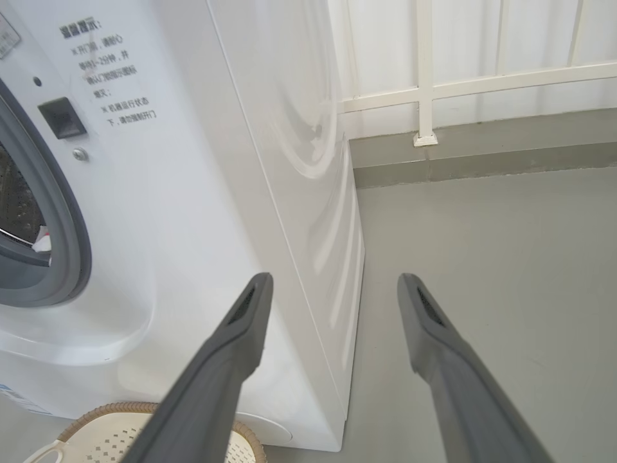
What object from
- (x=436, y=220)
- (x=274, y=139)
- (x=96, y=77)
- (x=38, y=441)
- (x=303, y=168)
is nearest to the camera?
(x=96, y=77)

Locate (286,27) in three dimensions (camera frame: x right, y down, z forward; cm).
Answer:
(-1.9, -17.4, 26.5)

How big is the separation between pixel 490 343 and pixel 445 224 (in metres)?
0.32

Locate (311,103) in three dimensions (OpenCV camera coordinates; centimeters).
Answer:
(0.3, -13.5, 33.3)

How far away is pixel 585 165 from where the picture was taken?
2.540ft

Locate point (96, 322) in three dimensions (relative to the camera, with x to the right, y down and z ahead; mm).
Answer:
(-214, 92, 319)

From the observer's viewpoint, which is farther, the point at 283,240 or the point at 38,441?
the point at 38,441

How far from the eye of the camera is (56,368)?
0.37 metres

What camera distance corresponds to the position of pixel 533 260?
1.906ft

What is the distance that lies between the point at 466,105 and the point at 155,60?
1.04 metres

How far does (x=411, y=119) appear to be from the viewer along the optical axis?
0.96 meters

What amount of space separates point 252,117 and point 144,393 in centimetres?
34.1

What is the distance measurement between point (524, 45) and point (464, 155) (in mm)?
332

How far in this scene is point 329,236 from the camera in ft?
1.25

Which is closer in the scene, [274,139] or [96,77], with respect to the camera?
[96,77]

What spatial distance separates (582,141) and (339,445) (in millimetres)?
920

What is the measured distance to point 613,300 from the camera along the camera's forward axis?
47.3 cm

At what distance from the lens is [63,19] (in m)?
0.13

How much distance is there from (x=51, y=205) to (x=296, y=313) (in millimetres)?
197

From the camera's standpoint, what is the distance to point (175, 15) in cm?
13.5

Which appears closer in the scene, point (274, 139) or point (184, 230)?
point (184, 230)

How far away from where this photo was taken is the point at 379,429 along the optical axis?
0.41 metres

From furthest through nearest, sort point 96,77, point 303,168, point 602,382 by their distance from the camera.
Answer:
point 602,382, point 303,168, point 96,77
